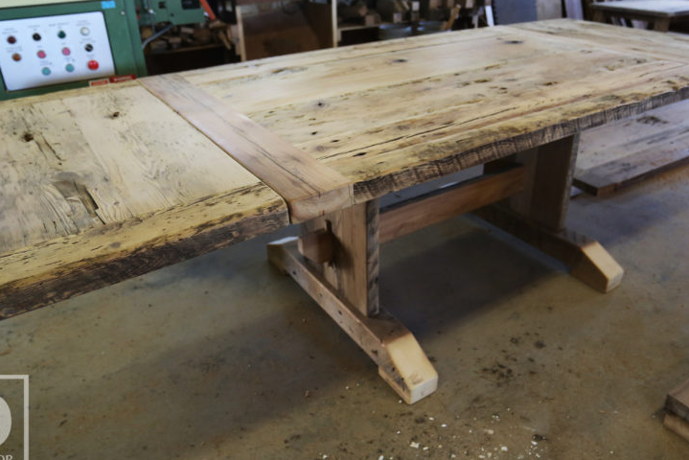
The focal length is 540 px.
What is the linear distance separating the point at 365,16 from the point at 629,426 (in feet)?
11.0

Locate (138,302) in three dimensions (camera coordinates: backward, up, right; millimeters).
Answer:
(-1931, -252, -723)

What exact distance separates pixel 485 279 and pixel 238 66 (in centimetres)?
114

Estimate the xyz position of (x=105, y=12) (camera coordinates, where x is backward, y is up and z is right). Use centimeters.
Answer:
(-180, 73, -80)

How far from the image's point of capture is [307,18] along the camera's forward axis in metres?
4.05

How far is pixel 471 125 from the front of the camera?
1.09 metres

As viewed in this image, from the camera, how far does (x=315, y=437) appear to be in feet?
4.63

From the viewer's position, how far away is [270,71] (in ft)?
5.02

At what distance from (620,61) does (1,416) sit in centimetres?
200

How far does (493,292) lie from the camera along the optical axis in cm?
190

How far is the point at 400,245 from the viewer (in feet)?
7.24

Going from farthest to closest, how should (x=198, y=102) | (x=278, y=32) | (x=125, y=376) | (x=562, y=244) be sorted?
(x=278, y=32) → (x=562, y=244) → (x=125, y=376) → (x=198, y=102)

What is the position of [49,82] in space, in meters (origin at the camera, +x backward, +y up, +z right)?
(-1.80, 0.49, -0.98)

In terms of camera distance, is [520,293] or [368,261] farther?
[520,293]

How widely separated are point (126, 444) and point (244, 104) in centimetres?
91

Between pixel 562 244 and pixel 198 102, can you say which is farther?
pixel 562 244

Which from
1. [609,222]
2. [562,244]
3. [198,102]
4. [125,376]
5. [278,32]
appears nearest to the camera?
[198,102]

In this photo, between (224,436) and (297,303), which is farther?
(297,303)

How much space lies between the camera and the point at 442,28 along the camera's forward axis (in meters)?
4.31

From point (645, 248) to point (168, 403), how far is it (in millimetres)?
1824

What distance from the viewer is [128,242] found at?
2.43 feet

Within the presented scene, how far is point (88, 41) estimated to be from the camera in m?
1.81

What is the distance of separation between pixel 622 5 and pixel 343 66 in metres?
4.25
